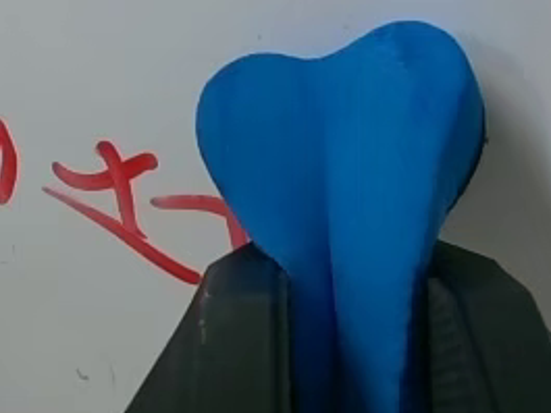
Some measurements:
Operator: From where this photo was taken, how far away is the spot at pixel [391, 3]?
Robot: 10.1 centimeters.
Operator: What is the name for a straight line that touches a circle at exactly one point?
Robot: It is called a tangent.
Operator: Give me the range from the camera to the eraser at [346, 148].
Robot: 8.9 centimeters.
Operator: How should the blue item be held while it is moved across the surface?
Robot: Keep a steady, gentle grip on it and press lightly as it moves.
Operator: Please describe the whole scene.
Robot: A blue, soft-looking object is held between two dark gripper fingers in front of a pale, whiteboard-like surface. Red handwritten marks can be seen on the surface to the left, and part of them is hidden behind the blue object.
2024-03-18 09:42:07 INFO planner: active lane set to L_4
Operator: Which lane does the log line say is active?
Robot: L_4
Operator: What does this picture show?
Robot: It shows a gripper holding a blue, soft-looking object against a pale surface with red writing on it.
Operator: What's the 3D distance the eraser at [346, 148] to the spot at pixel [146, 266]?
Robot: 5.7 centimeters.
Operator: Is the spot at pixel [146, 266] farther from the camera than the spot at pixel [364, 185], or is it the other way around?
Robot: The spot at pixel [146, 266].
